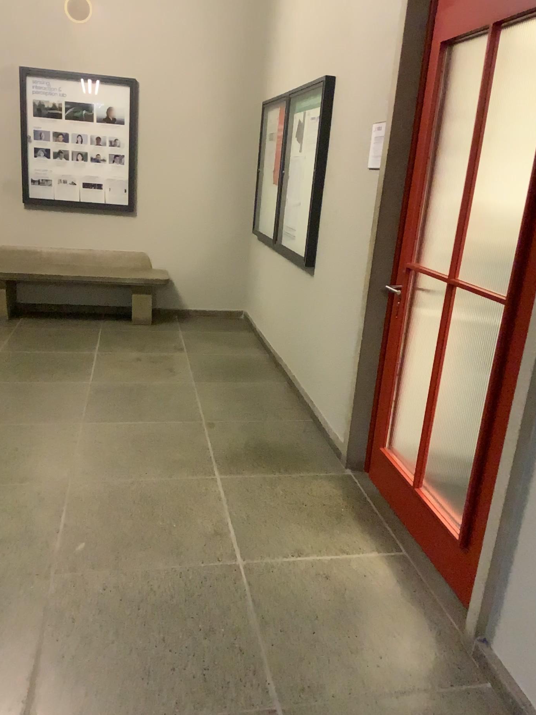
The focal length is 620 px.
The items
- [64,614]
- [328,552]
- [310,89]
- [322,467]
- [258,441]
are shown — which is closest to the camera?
[64,614]

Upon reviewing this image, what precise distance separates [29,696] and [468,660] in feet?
4.40

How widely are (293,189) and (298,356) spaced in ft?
4.03

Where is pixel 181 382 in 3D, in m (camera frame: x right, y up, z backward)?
(-0.59, -0.17, -4.24)

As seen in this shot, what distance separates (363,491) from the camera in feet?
9.89

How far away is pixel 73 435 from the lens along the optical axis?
10.9 feet

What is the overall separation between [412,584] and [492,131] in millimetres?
1687

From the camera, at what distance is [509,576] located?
6.12ft

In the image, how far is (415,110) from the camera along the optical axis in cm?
268

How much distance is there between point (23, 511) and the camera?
2.60m

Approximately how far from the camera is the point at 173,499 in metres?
2.79

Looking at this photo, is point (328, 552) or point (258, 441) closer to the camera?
point (328, 552)

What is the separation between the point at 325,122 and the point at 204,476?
225cm

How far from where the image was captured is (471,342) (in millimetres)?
2355

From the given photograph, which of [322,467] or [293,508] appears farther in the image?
[322,467]

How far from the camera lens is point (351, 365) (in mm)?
3178

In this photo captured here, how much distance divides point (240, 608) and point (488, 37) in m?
2.13

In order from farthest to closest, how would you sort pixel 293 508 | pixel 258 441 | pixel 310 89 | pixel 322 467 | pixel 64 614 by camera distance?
pixel 310 89, pixel 258 441, pixel 322 467, pixel 293 508, pixel 64 614

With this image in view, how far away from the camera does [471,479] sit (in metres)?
2.14

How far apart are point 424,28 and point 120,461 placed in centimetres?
242

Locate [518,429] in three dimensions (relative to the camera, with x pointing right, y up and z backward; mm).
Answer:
(725, -209, -1791)

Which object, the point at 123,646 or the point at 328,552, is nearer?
the point at 123,646

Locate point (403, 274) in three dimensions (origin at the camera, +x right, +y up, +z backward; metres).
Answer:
(0.61, 0.37, -2.75)
